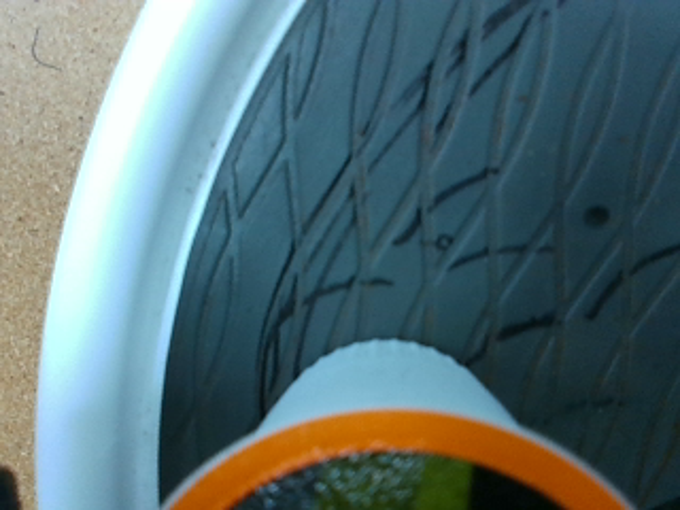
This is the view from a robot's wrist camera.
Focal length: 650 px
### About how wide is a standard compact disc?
A standard compact disc is about 12 centimetres wide.

### Say the depth of the dark patterned mat at (489, 192). I need it in metres. Leave out the unit.
0.093

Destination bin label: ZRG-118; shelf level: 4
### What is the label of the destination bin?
The destination bin label is ZRG-118.

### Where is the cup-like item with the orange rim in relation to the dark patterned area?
The orange-rimmed item is in front of the dark patterned area, at the bottom of the view.

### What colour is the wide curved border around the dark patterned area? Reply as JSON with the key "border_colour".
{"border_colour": "white"}

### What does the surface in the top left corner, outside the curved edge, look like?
A tan, speckled surface

